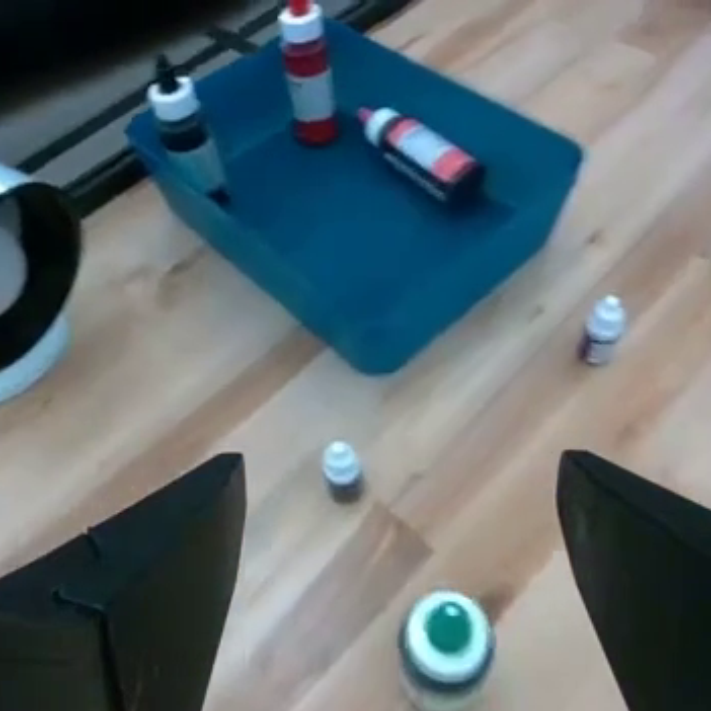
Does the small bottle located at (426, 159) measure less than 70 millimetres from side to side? Yes.
